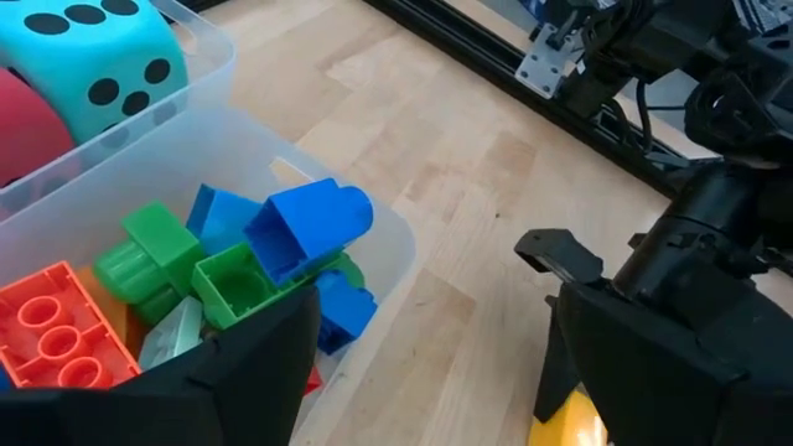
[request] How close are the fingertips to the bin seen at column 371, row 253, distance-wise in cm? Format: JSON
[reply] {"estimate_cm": 18.7}
